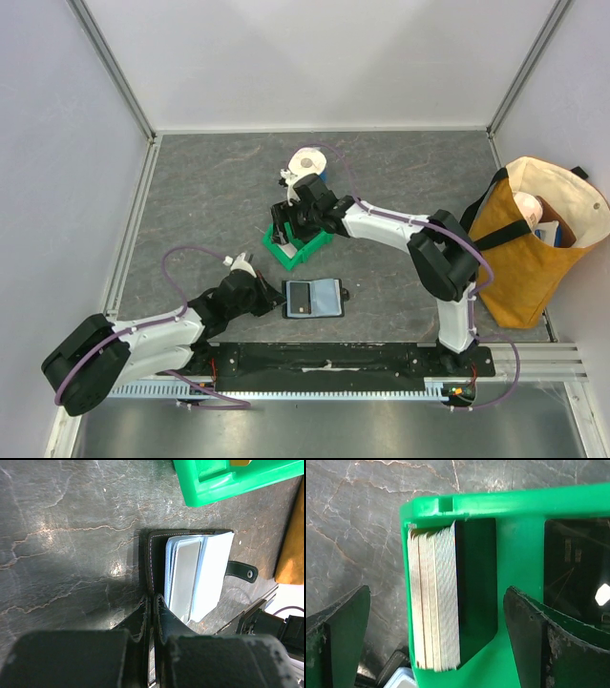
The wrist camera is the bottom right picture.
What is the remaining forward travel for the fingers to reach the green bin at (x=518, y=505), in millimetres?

About 8mm.

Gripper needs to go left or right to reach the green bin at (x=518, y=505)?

Should be right.

